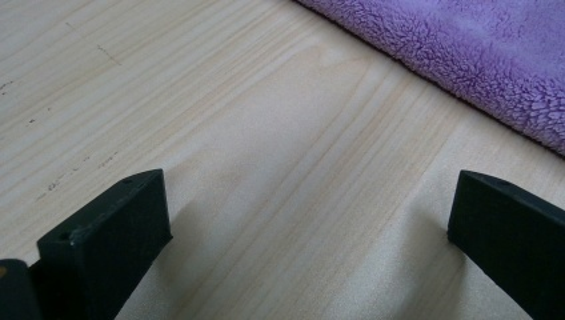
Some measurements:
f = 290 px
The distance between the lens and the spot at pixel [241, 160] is 0.110 m.
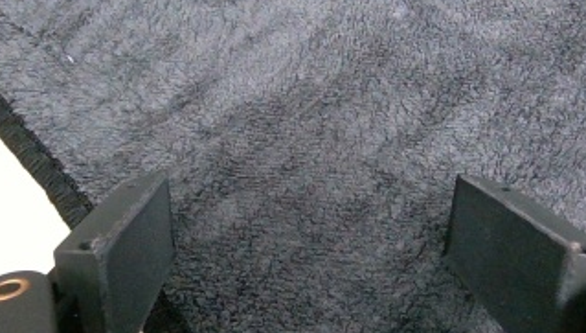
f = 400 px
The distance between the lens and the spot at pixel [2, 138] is 0.116 m.
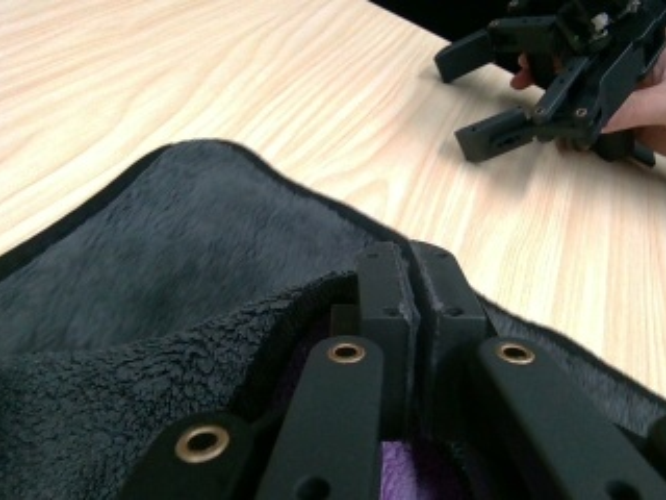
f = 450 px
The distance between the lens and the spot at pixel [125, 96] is 0.237 m.
